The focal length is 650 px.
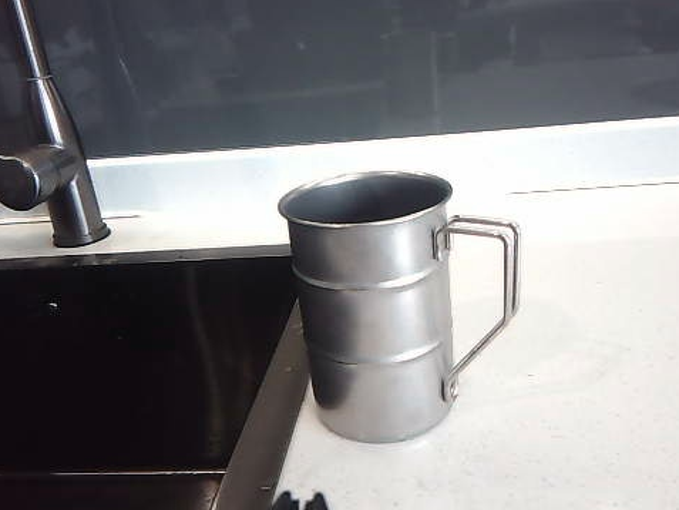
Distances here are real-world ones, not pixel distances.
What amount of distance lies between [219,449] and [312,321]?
13.32 inches

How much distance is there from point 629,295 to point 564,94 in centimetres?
25.2

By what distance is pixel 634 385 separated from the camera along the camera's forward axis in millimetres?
308

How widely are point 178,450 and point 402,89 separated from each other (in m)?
0.382

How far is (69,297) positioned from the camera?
53.4 cm

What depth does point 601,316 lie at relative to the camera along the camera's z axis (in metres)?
0.372

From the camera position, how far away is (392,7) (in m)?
0.567

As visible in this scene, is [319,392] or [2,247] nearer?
[319,392]

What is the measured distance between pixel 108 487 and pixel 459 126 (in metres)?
0.454

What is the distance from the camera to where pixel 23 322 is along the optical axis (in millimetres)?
548

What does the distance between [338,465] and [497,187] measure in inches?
15.01

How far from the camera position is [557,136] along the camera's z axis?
57.3 cm

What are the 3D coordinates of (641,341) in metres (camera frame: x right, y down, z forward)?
(0.163, 0.047, 0.344)

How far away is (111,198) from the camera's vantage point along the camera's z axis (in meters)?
0.646

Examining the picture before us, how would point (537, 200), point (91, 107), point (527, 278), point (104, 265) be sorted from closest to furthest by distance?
point (527, 278), point (104, 265), point (537, 200), point (91, 107)

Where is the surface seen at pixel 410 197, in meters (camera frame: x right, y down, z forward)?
(0.033, -0.027, 0.300)

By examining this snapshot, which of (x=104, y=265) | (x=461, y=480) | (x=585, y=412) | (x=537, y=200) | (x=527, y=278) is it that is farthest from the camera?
(x=537, y=200)

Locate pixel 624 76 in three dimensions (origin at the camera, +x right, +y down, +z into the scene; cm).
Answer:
(25.0, -15.7, 56.6)

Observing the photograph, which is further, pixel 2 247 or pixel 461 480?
pixel 2 247

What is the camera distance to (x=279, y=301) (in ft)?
1.681

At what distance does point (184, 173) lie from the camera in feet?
2.060

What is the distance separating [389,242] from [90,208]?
416 millimetres
